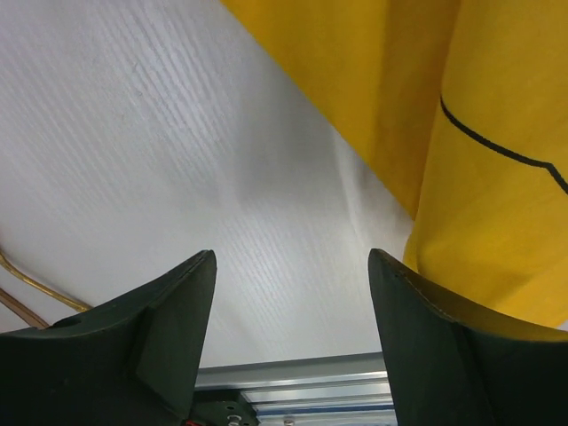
The camera sees pixel (148,379) at a depth of 3.2 in.
The distance between the lens and pixel (112,138) is 5.7 in.
Seen from the camera, pixel (341,383) lies at a depth of 11.3 in.
Straight-line distance, pixel (228,73) to pixel (341,383): 10.3 in.
By my estimate, pixel (108,50) is 4.7 in from the camera.
Going straight from pixel (148,379) to pixel (281,254) covers 4.4 in.
